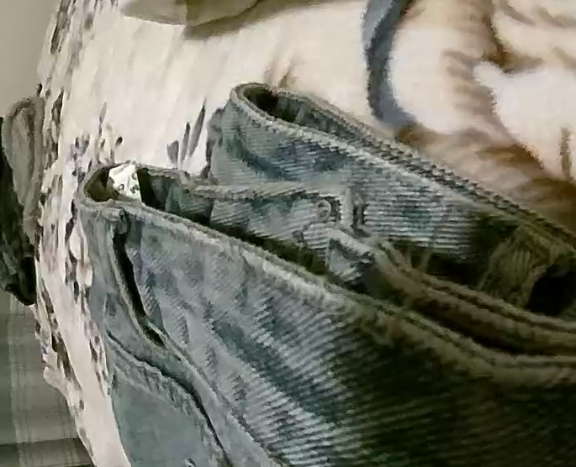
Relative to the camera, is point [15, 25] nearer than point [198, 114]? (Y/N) N.
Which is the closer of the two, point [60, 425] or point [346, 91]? Point [346, 91].
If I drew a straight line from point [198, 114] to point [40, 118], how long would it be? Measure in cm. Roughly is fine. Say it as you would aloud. Ninety centimetres.
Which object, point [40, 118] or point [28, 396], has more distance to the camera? Point [28, 396].
